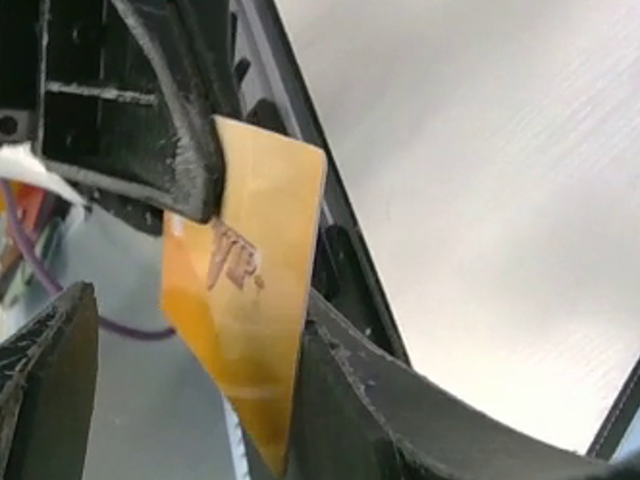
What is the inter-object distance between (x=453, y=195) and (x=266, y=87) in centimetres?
23.1

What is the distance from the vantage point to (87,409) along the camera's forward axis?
0.424ft

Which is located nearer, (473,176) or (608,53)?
(608,53)

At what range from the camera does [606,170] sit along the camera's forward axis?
0.338 m

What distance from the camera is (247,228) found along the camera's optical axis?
0.142m

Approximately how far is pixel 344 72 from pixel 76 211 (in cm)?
47.1

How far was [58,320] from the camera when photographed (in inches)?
4.46

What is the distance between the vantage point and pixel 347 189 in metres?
0.472

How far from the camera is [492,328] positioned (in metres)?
0.357

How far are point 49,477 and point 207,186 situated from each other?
0.071 meters

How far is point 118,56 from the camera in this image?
19.3 cm

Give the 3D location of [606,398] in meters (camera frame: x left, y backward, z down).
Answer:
(-0.106, -0.306, 0.059)

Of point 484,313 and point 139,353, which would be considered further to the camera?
point 139,353

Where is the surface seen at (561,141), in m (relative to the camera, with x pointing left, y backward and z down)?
(-0.109, -0.360, -0.045)

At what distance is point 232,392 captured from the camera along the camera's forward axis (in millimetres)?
145

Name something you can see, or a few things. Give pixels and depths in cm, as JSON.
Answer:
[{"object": "orange card", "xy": [243, 284], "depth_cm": 14.2}]

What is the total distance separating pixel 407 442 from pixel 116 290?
0.644 m

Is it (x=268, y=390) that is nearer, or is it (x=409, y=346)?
(x=268, y=390)
